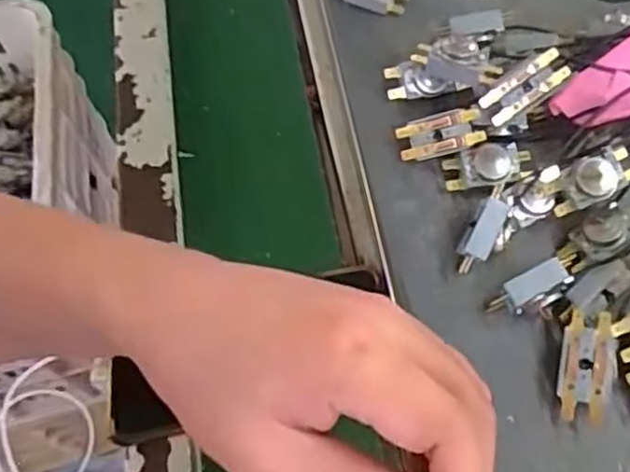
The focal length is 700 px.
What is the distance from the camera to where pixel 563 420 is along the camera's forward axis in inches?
15.15

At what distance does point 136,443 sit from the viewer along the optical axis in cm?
43.7

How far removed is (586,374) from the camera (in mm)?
380

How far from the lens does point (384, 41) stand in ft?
1.688

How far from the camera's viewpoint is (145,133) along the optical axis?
531 millimetres

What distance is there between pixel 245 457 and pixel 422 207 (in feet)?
0.832

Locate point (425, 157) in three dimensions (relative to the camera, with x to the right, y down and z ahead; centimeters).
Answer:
(7.4, -5.3, 45.8)

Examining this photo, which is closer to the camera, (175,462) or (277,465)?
(277,465)

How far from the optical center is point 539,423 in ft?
1.284

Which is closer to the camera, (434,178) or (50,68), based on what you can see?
(434,178)

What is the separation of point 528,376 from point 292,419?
21.7cm

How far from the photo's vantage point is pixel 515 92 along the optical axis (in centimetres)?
43.1

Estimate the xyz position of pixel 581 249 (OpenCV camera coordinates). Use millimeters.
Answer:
(164, 8, 415)

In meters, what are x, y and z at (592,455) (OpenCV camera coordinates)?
(0.153, 0.119, 0.384)

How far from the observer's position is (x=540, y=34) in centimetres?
47.0

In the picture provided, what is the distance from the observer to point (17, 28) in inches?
30.44

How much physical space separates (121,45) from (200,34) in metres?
0.062

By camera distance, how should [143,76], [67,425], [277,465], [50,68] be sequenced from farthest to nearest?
[67,425] > [50,68] > [143,76] > [277,465]

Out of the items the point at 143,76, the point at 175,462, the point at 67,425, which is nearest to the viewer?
the point at 175,462

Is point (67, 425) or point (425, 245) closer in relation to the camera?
point (425, 245)

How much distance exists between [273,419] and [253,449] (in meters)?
0.012

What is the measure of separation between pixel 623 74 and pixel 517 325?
0.178m

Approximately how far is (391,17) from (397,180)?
0.142 meters
